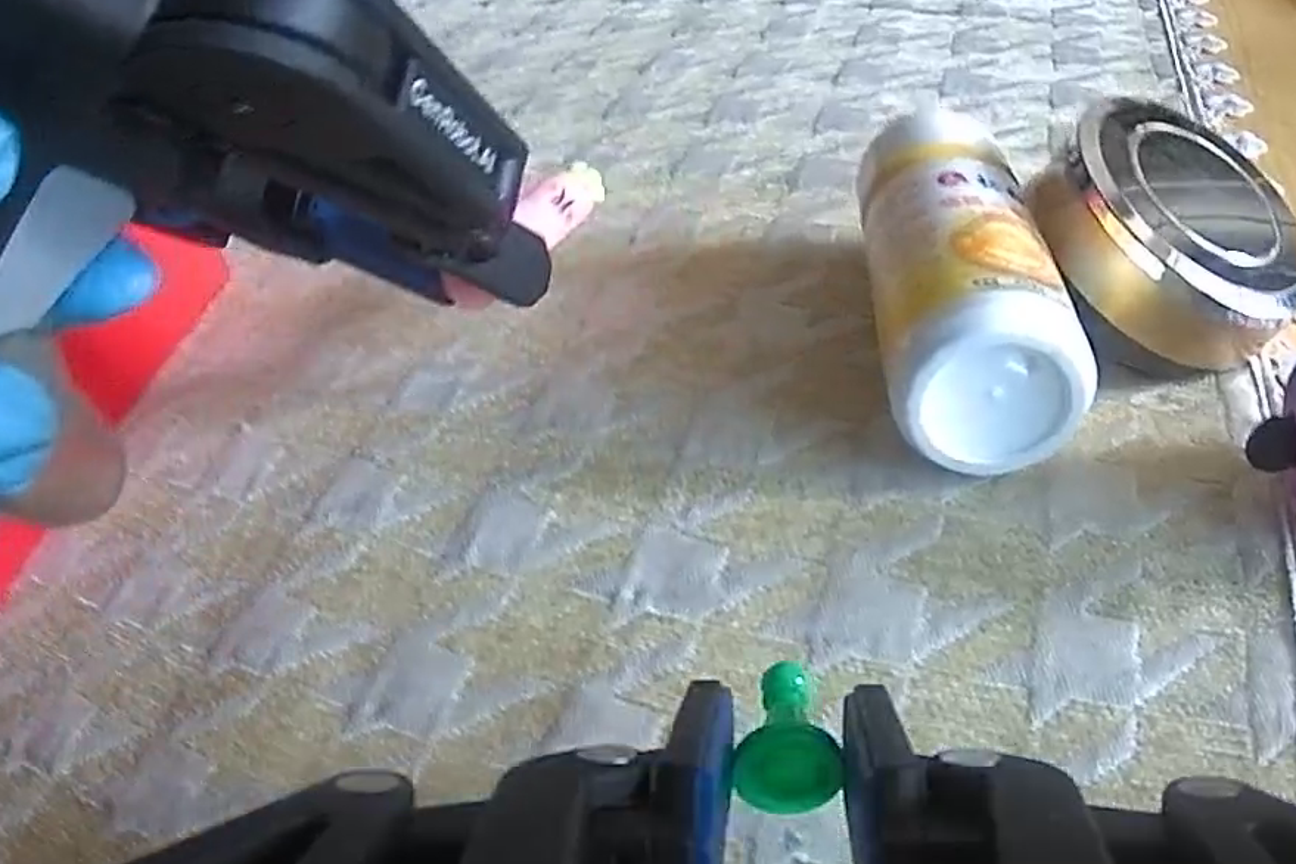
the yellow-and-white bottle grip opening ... 42 mm
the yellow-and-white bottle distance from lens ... 223 mm
